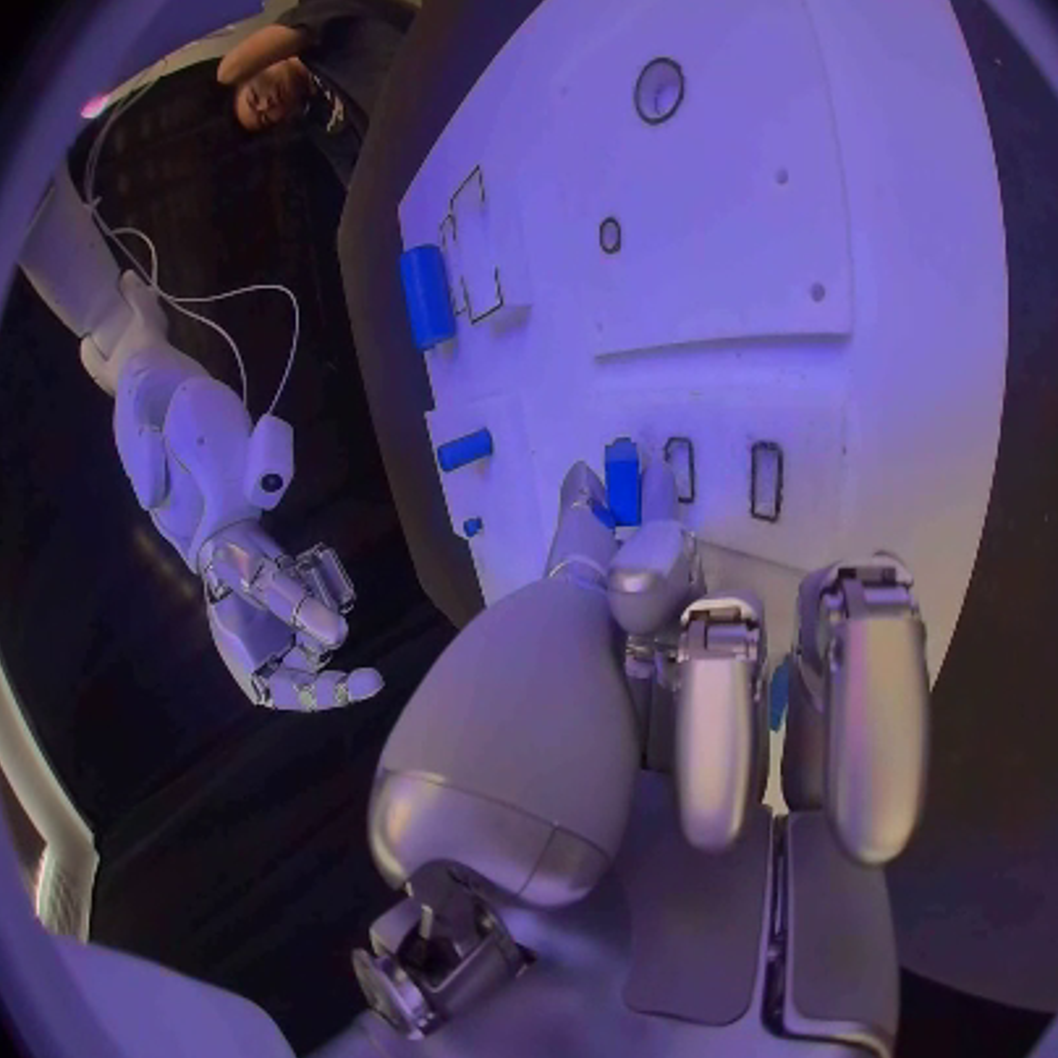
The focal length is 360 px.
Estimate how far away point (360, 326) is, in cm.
46.4
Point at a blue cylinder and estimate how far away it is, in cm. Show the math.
Position in the image: (422, 276)
Endpoints: (417, 246), (436, 344)
Apparent size = sqrt((436 - 417)^2 + (344 - 246)^2) = 100 px
True size: about 6.3 cm
Depth = focal length * true size / apparent size = 360 * 6.3 / 100 = 22.7 cm
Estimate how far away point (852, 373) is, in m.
0.089
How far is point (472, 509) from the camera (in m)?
0.297
